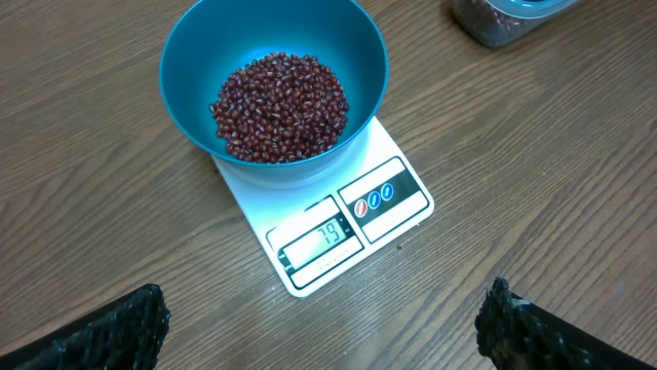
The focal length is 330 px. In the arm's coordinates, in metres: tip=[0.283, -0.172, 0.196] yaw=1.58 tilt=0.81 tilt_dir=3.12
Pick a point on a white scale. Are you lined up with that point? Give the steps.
White scale: pixel (349, 220)
Spot straight below the gripper: (320, 308)
Gap right in the image ≈ 0.025 m
Gap up in the image ≈ 0.074 m
Image right, in the arm's axes = (cos(yaw), sin(yaw)) = (cos(1.58), sin(1.58)) = (-0.009, 1.000)
Image up, in the arm's axes = (-sin(yaw), cos(yaw)) = (-1.000, -0.009)
Move = gap right × image right + gap up × image up = 0.025 × (-0.009, 1.000) + 0.074 × (-1.000, -0.009) = (-0.074, 0.024) m
Target = tip + move = (0.283, -0.172) + (-0.074, 0.024) = (0.209, -0.148) m
Length of the move = √((-0.074)² + 0.024²) = 0.078 m
Lined up (within 0.02 m)? 0.078 ≥ 0.02, so no
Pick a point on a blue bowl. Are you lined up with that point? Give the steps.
Blue bowl: pixel (206, 62)
Spot straight below the gripper: (320, 308)
Gap right in the image ≈ -0.102 m
Gap up in the image ≈ 0.198 m
Image right, in the arm's axes = (cos(yaw), sin(yaw)) = (cos(1.58), sin(1.58)) = (-0.009, 1.000)
Image up, in the arm's axes = (-sin(yaw), cos(yaw)) = (-1.000, -0.009)
Move = gap right × image right + gap up × image up = -0.102 × (-0.009, 1.000) + 0.198 × (-1.000, -0.009) = (-0.197, -0.104) m
Target = tip + move = (0.283, -0.172) + (-0.197, -0.104) = (0.086, -0.276) m
Length of the move = √((-0.197)² + (-0.104)²) = 0.223 m
Lined up (within 0.02 m)? 0.223 ≥ 0.02, so no
